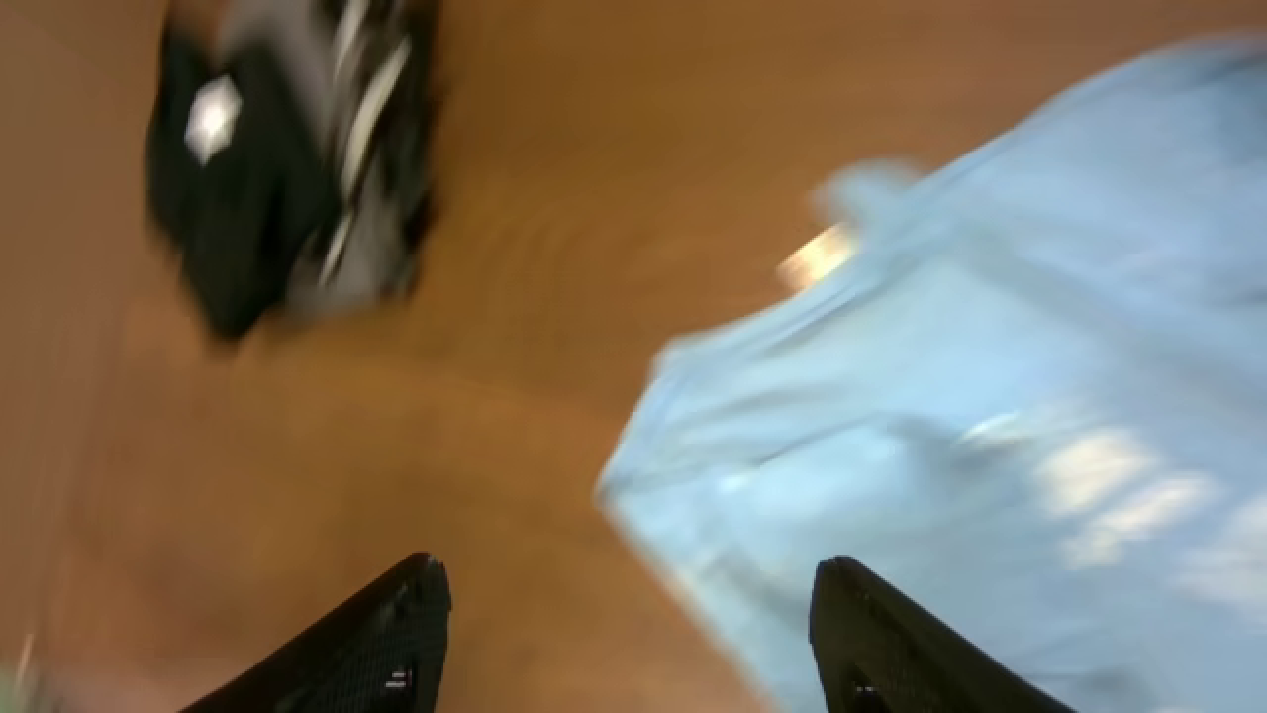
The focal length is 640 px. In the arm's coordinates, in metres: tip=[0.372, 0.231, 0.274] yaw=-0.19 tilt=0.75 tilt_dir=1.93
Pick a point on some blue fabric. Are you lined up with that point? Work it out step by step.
Blue fabric: pixel (978, 422)
Spot straight below the gripper: (859, 510)
Offset right in the image ≈ 0.061 m
Offset up in the image ≈ 0.044 m
Image right, in the arm's axes = (cos(yaw), sin(yaw)) = (cos(-0.19), sin(-0.19)) = (0.982, -0.189)
Image up, in the arm's axes = (-sin(yaw), cos(yaw)) = (0.189, 0.982)
Move = offset right × image right + offset up × image up = 0.061 × (0.982, -0.189) + 0.044 × (0.189, 0.982) = (0.068, 0.032) m
Goal = tip + move = (0.372, 0.231) + (0.068, 0.032) = (0.440, 0.263) m
Distance to move = √(0.068² + 0.032²) = 0.075 m
Lined up (within 0.02 m)? 0.075 ≥ 0.02, so no
